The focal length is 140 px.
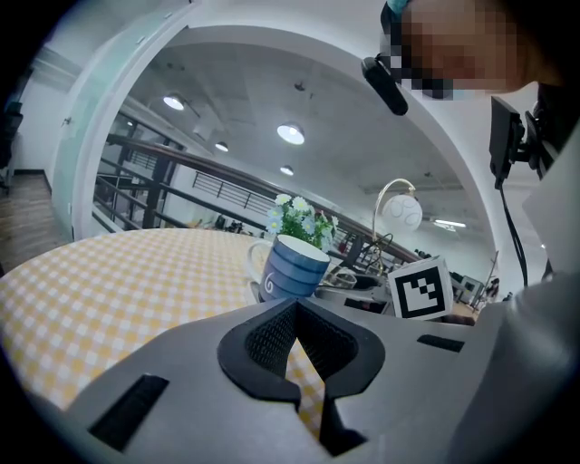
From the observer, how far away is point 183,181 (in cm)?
460.0

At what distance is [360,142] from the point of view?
281.4 cm

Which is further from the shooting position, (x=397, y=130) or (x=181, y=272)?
(x=397, y=130)

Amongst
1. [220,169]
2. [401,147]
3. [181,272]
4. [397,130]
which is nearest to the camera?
[181,272]

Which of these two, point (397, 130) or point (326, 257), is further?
point (397, 130)

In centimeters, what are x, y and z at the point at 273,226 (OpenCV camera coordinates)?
(-3.9, -1.0, 26.3)

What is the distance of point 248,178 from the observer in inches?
25.88

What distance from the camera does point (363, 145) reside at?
2.84 m

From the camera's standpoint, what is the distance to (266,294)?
14.5 centimetres

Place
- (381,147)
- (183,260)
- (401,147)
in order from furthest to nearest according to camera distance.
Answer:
1. (381,147)
2. (401,147)
3. (183,260)

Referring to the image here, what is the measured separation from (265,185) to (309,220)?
0.48 m

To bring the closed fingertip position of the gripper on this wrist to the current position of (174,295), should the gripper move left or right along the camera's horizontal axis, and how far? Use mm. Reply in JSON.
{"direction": "left", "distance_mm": 147}

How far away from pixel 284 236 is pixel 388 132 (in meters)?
3.44

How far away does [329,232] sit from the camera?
318mm

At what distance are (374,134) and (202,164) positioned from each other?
3347mm

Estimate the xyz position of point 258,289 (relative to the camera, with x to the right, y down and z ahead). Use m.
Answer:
(-0.044, 0.075, 0.165)

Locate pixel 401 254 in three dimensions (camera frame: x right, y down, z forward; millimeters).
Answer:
(780, 165, 831)

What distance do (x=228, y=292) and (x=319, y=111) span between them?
3.46 meters

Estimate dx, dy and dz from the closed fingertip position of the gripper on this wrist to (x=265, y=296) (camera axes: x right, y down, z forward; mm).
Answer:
(-40, 22, 37)

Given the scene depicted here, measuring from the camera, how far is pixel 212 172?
633 millimetres

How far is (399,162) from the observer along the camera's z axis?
279.0 cm

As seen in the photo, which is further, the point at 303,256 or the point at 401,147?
the point at 401,147

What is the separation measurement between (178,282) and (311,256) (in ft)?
0.57

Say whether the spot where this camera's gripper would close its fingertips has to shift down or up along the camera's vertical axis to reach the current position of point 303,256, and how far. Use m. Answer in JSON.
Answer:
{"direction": "up", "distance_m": 0.029}

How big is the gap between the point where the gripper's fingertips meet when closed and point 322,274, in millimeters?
46

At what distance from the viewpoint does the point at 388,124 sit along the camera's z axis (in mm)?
1937

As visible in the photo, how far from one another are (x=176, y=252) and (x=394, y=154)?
406.6 cm
